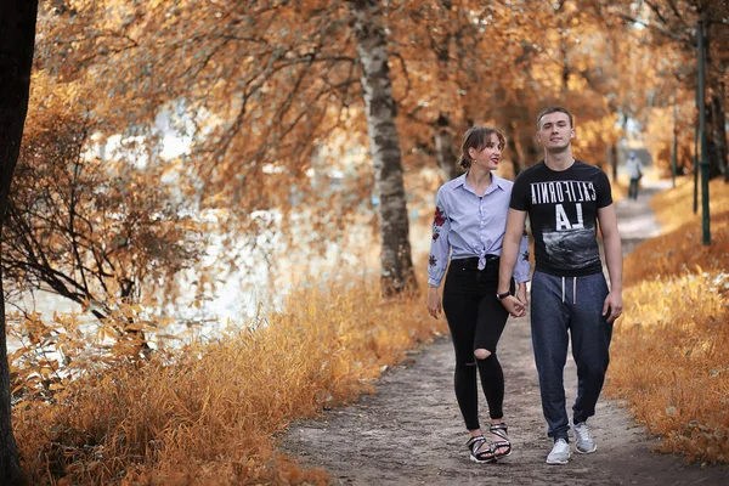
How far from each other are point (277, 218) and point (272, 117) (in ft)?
6.66

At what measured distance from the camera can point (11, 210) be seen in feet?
29.6

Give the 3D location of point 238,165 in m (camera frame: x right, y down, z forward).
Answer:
(-1.94, -1.19, 13.77)

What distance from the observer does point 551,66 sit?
18078mm

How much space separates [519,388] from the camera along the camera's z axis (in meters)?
8.14

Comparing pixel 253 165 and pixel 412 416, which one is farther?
pixel 253 165

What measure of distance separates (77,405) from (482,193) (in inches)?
113

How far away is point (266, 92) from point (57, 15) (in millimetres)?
3987

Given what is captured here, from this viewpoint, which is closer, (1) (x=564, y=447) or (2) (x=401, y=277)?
(1) (x=564, y=447)

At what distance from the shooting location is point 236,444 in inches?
202

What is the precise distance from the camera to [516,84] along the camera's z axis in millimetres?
13859

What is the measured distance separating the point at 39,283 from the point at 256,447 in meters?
5.41

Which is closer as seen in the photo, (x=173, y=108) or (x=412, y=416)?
(x=412, y=416)

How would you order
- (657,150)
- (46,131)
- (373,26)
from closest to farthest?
(46,131) → (373,26) → (657,150)

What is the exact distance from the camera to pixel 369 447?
19.3ft

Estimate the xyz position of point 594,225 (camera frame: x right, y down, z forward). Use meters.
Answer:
(1.33, -0.10, 5.16)

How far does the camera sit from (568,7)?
15.8 metres

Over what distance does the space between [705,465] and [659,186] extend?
45.0 meters

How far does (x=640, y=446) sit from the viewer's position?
5.44 meters

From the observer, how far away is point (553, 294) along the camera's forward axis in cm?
520

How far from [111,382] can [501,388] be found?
2658mm

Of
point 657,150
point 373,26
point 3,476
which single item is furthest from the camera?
point 657,150

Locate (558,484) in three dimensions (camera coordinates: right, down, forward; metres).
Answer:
(1.07, 1.33, 4.93)
